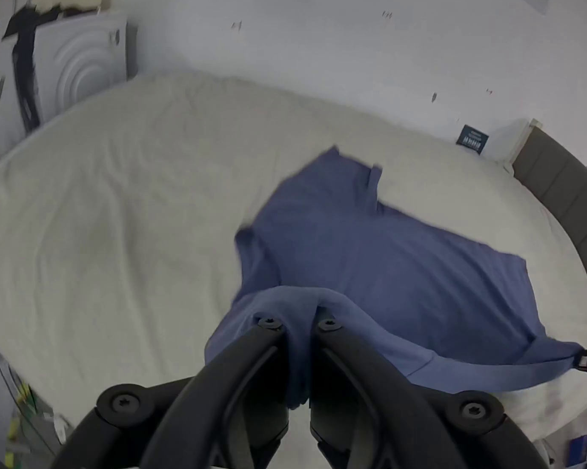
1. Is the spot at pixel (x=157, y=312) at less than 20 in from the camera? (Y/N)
Y
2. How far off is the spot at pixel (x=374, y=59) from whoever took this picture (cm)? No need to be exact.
about 83 cm
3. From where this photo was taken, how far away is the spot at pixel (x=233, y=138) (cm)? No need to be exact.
about 56 cm
